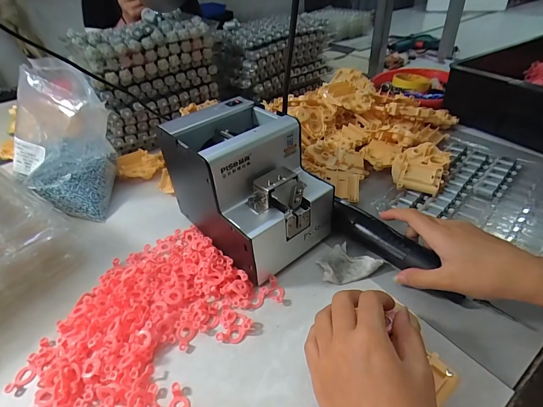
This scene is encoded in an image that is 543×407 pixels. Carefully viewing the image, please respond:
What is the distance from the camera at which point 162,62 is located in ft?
1.850

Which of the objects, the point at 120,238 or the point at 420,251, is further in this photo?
the point at 120,238

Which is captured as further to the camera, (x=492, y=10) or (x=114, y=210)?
(x=492, y=10)

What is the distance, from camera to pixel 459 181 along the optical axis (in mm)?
467

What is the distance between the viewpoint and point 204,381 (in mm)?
280

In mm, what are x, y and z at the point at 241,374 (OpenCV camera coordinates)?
(-27, 154, 284)

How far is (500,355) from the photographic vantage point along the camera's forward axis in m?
0.283

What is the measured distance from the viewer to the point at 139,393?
26.9 centimetres

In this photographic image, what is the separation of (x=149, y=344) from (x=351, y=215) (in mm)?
269

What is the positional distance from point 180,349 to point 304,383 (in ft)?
0.398

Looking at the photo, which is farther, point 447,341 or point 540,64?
point 540,64

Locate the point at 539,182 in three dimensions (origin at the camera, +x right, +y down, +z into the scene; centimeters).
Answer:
(39.7, -3.1, 46.8)

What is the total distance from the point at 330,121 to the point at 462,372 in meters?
0.467

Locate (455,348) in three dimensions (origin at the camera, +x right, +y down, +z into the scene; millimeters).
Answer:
(169, 133, 289)

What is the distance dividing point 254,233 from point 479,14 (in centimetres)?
186.3

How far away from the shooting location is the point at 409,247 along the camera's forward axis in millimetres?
347

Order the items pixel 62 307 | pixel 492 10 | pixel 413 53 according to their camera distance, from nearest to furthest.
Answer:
pixel 62 307 < pixel 413 53 < pixel 492 10

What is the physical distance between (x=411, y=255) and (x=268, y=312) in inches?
6.52

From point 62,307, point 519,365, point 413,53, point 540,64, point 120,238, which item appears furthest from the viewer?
point 413,53

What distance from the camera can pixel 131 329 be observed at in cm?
31.6

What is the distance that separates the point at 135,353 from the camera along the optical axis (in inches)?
11.46

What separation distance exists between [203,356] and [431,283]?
0.229 m

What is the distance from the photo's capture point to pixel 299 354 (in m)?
0.292
